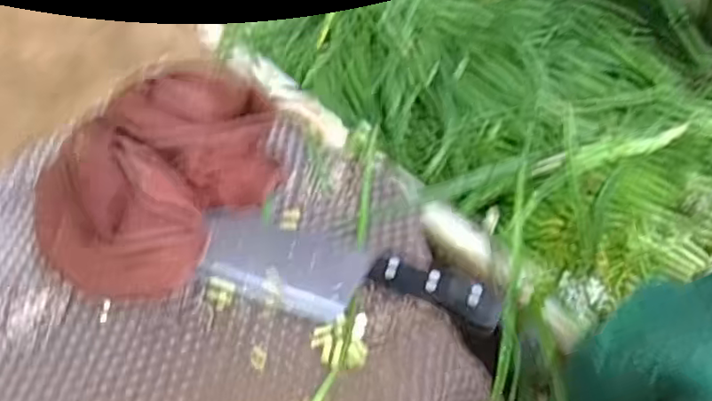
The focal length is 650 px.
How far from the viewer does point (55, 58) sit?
1.36 meters

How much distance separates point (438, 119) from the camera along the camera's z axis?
64.8cm

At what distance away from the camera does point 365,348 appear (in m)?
0.44

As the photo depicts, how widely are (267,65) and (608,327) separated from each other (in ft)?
1.48

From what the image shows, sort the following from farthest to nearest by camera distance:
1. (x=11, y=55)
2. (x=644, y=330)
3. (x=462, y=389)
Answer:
(x=11, y=55) > (x=462, y=389) > (x=644, y=330)

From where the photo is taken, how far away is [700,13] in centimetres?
69.3

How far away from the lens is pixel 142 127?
539mm

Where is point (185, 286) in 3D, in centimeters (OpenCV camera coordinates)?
(-12.8, 6.5, 48.8)

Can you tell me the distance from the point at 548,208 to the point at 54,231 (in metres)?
0.40

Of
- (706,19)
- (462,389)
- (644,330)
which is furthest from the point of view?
(706,19)

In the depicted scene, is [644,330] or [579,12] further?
[579,12]

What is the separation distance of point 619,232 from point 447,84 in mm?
241

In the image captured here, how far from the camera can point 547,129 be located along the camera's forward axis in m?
0.60

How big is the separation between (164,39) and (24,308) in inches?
37.89

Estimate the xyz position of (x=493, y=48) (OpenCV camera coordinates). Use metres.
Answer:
(0.150, -0.166, 0.709)

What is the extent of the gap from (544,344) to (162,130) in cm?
34.4

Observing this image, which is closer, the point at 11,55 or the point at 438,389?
the point at 438,389

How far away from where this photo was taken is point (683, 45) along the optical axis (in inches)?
27.07

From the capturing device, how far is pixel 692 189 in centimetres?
51.0

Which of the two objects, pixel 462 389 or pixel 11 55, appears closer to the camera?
pixel 462 389

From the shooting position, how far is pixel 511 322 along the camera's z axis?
0.48m

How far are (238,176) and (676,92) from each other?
44.3cm

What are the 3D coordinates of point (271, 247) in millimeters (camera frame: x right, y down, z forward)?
(-66, 36, 507)
